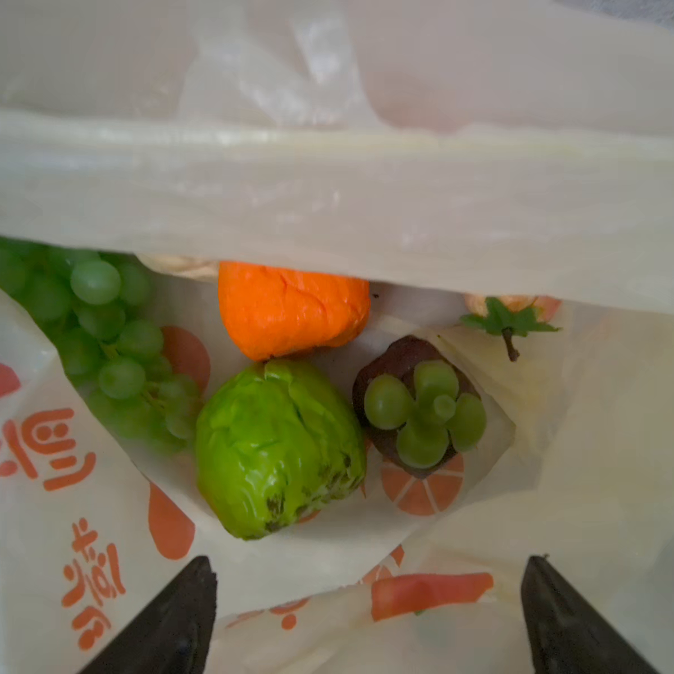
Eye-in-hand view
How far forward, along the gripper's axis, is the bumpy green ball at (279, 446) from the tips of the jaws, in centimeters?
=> The bumpy green ball at (279, 446): 4.8 cm.
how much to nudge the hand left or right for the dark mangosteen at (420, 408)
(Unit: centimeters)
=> Just about 2.0 cm to the right.
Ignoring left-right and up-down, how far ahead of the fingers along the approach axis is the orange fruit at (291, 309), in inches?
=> Still 3.1 in.
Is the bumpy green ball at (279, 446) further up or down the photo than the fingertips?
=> The bumpy green ball at (279, 446) is further up in the photo.
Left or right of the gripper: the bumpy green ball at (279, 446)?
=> Going by the photo, left.
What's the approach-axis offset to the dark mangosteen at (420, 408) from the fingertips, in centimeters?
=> Something like 6.5 cm.
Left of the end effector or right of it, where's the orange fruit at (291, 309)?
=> Hmm, left.
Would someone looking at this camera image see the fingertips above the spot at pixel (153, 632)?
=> Yes.
